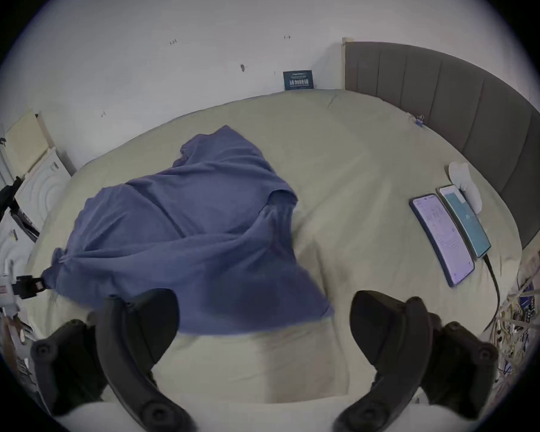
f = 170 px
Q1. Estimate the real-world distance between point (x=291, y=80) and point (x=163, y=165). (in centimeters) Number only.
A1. 84.0

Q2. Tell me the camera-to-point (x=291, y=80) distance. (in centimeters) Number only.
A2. 76.6

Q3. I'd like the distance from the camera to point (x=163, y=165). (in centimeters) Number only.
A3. 39.3

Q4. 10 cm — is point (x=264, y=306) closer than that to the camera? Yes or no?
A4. No

